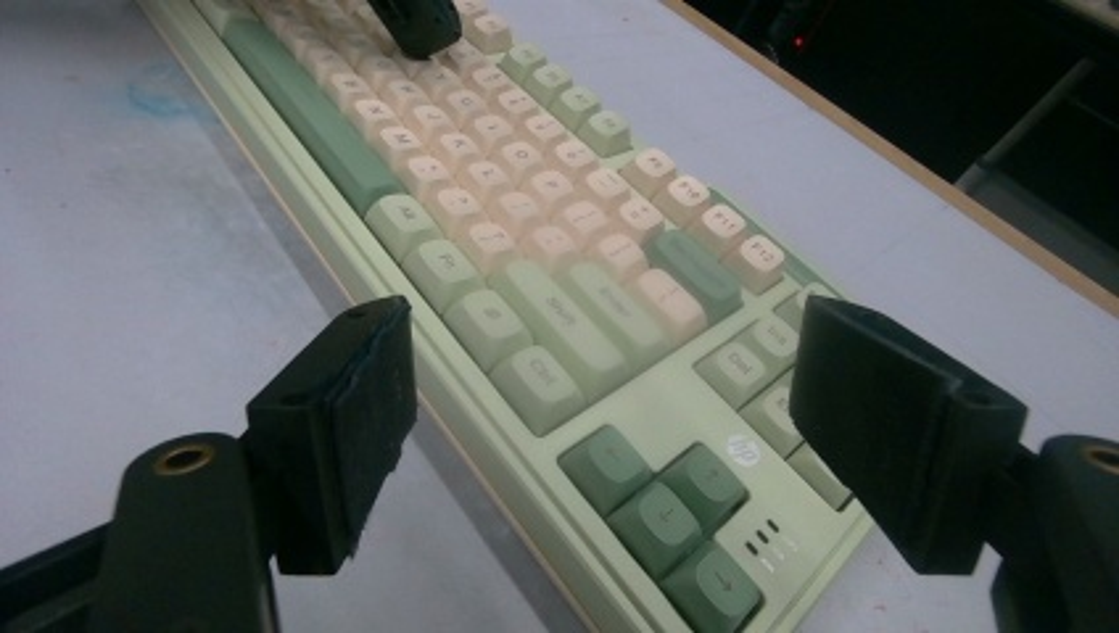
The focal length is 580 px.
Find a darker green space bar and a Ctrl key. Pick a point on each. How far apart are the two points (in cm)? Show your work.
Darker green space bar: pixel (352, 164), depth ≈ 19.1 cm
Ctrl key: pixel (534, 383), depth ≈ 15.3 cm
Offset in the image plane ≈ 9.3 cm
Depth offset = 19.1 − 15.3 = 3.8 cm
Straight-line distance = √(offset in the image plane² + depth offset²) = √(9.3² + 3.8²) = 10.0 cm
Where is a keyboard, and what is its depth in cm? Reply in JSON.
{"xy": [603, 288], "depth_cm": 18.3}
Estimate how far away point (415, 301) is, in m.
0.170
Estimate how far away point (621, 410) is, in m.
0.163
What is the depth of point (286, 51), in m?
0.228
